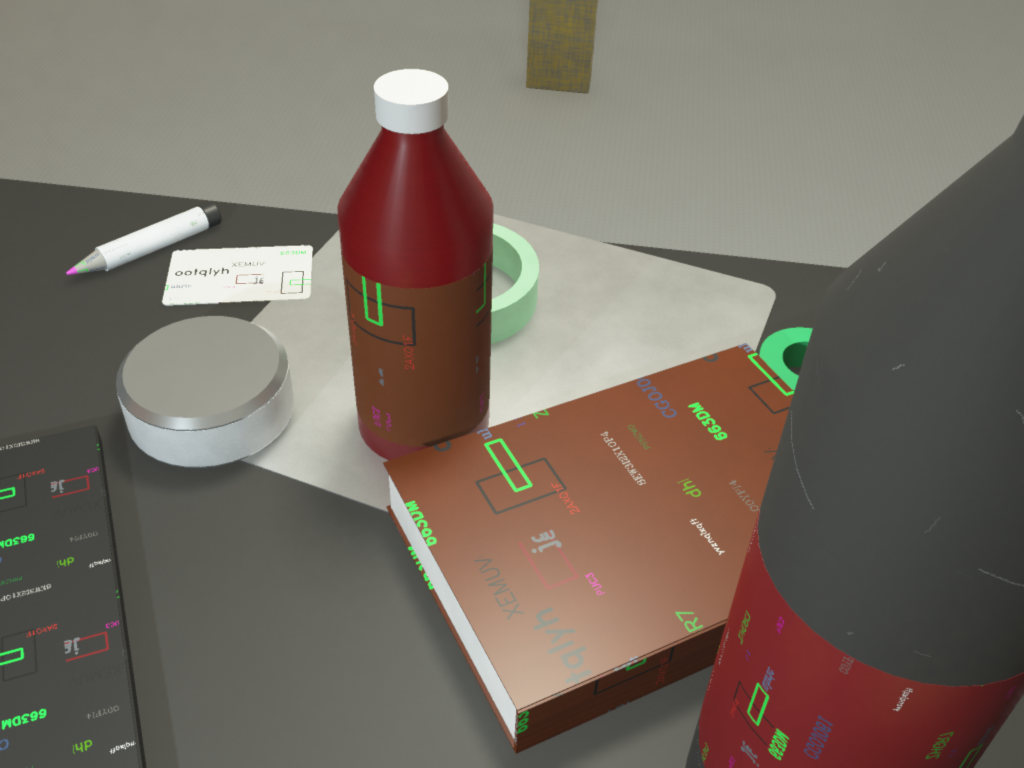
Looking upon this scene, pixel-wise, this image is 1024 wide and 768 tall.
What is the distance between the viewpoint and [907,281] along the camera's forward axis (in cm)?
23.4

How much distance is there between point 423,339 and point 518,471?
0.076m

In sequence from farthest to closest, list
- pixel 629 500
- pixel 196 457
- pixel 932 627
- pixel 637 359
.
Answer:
pixel 637 359, pixel 196 457, pixel 629 500, pixel 932 627

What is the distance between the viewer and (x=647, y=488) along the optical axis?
48.4 centimetres

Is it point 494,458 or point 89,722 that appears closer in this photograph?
point 89,722

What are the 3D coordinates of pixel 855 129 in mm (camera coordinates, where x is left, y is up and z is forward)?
(-755, 559, 2317)

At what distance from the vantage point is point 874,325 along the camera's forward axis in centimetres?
23.9

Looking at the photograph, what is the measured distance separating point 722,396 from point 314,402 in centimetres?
21.5

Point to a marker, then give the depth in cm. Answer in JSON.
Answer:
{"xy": [150, 239], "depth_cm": 64.9}

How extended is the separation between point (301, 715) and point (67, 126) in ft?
6.890

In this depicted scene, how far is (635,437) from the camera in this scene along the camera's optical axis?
507 millimetres

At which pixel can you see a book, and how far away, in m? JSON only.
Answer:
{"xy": [595, 536], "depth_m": 0.462}

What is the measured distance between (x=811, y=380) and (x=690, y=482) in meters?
0.232

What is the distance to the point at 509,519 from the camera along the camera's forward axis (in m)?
0.468

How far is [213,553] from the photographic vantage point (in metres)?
0.491

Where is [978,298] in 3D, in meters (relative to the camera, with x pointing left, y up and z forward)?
(-0.097, 0.018, 0.220)

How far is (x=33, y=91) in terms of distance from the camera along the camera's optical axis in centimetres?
233.2

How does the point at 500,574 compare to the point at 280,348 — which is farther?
the point at 280,348

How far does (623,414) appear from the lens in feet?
1.702
